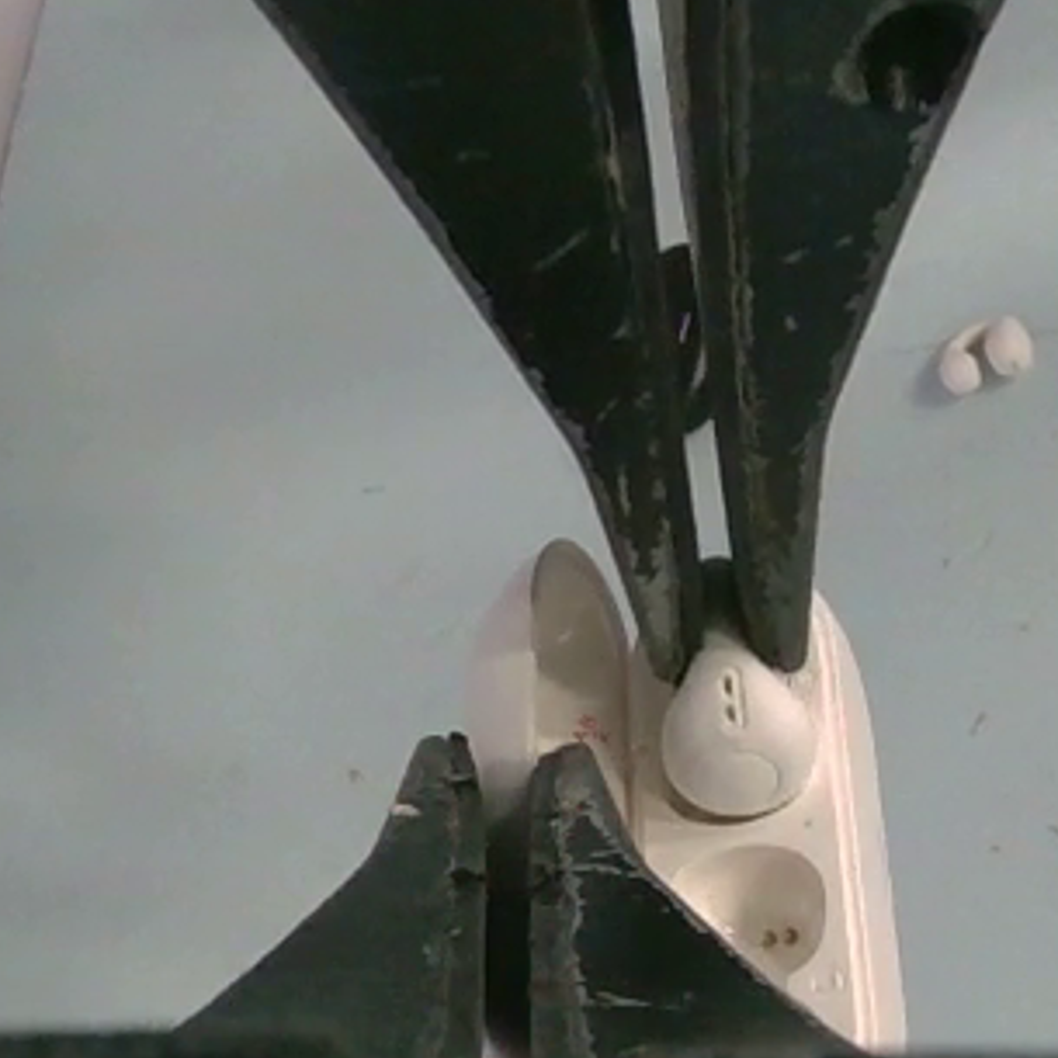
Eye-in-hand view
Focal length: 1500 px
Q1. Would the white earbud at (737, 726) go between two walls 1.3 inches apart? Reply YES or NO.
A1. YES

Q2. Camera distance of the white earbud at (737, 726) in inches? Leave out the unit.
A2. 5.9

